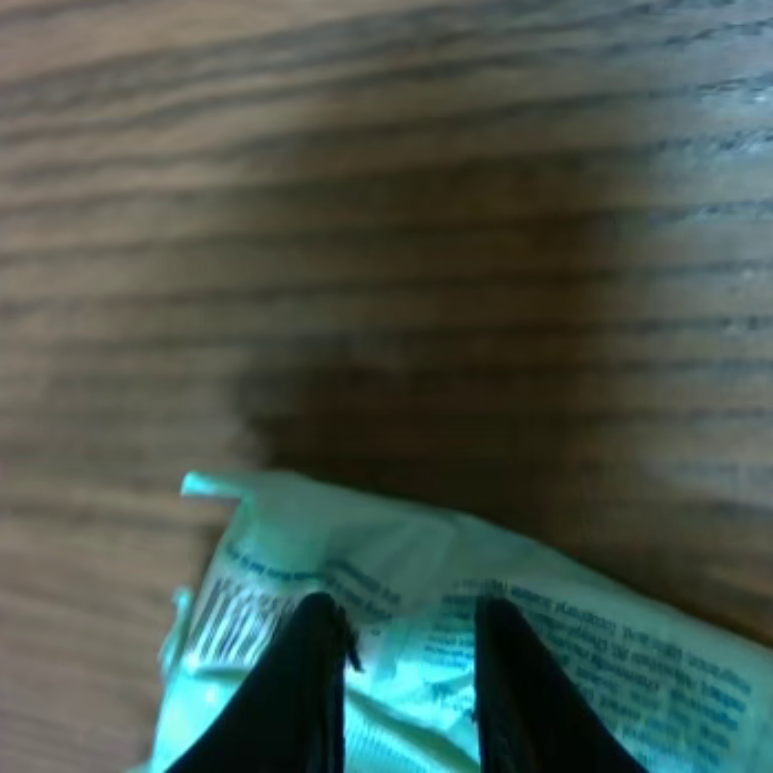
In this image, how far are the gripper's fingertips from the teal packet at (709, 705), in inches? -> 1.6 in in a straight line.
